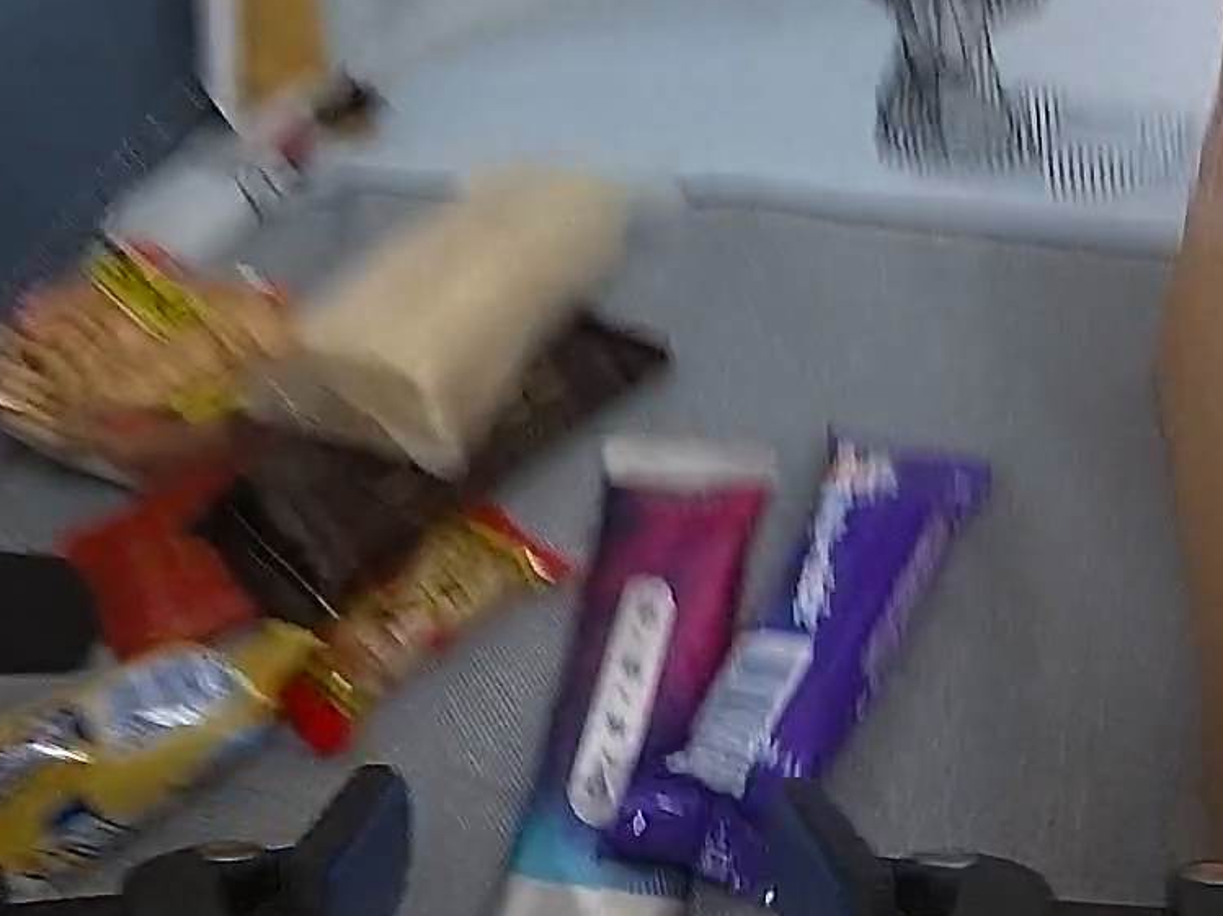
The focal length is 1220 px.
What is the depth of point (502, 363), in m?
0.281
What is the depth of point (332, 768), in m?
0.246
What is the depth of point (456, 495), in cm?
27.6
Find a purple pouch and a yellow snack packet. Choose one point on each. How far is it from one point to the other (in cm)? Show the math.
Purple pouch: pixel (796, 683), depth ≈ 22.5 cm
Yellow snack packet: pixel (61, 778), depth ≈ 22.3 cm
Gap across the image ≈ 14.5 cm
Depth gap = 22.5 - 22.3 = 0.2 cm
Total distance = √(gap across the image² + depth gap²) = √(14.5² + 0.2²) = 14.5 cm
